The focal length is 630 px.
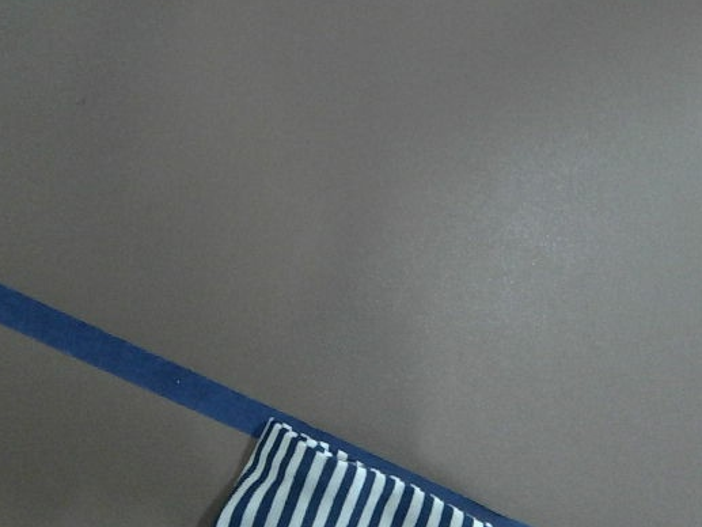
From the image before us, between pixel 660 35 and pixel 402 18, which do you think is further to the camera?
pixel 660 35

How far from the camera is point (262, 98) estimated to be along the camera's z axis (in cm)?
21.4

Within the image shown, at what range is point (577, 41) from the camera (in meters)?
0.26

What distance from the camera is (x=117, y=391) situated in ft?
0.59

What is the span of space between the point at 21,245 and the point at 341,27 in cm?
13.1

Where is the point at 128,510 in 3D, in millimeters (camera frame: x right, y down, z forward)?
(-62, 69, 173)

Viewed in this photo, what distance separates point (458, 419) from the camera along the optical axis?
0.20 m

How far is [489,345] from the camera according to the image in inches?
8.35

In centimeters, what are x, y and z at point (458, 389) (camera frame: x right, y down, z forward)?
(3.5, 4.1, 20.6)

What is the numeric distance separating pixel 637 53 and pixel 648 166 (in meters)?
0.05

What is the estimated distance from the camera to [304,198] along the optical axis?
20.9 cm

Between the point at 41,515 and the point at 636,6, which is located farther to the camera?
the point at 636,6

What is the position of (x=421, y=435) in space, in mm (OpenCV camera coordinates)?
(22, 54, 199)

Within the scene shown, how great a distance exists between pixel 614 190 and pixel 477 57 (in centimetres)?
7.2

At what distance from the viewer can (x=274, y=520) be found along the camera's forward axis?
18.1 centimetres

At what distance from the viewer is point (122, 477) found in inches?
6.89

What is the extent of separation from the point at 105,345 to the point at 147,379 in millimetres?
16

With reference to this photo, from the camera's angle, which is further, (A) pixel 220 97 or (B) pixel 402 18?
(B) pixel 402 18

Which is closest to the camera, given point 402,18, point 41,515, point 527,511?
point 41,515

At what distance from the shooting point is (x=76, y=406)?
176 mm

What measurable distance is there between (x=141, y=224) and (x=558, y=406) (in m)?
0.15

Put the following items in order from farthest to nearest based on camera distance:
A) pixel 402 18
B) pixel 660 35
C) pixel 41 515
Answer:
1. pixel 660 35
2. pixel 402 18
3. pixel 41 515

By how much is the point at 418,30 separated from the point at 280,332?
12.5 centimetres
